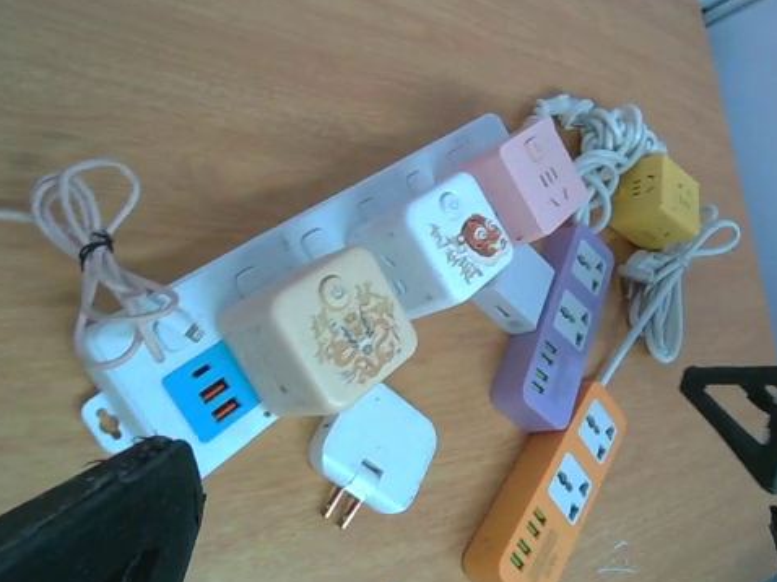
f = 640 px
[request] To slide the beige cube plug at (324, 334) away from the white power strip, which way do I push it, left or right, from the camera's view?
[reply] right
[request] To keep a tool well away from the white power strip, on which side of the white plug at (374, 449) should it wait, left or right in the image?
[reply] right
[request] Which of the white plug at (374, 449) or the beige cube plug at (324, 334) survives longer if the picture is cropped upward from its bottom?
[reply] the beige cube plug
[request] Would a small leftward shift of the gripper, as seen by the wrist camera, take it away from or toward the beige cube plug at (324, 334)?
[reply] toward
